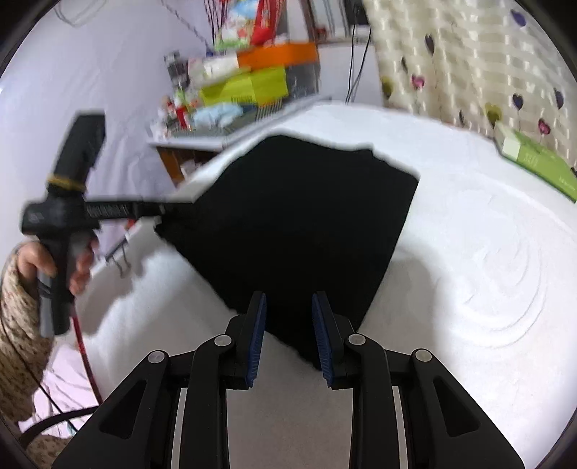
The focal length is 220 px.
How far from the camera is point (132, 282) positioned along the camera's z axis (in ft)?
0.674

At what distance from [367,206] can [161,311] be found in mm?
214

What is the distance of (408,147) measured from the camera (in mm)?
288

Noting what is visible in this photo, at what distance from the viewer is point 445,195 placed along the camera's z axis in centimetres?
20.5

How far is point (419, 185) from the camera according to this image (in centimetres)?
22.2

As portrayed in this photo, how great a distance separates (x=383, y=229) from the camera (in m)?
0.179

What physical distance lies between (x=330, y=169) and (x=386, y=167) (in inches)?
2.64

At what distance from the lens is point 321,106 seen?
49.1 cm

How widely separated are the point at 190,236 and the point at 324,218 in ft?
0.430

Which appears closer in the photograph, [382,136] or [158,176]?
[382,136]

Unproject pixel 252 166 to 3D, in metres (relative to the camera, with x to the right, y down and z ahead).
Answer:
(-0.043, -0.096, 0.268)

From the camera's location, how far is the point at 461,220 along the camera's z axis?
178 mm

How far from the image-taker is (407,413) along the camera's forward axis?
4.9cm

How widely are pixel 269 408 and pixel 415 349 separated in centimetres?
10.1

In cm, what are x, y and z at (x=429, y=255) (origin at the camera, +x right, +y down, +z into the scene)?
(12.2, 1.1, 16.1)

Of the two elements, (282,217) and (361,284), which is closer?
(361,284)

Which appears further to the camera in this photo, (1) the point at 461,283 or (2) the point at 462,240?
(2) the point at 462,240
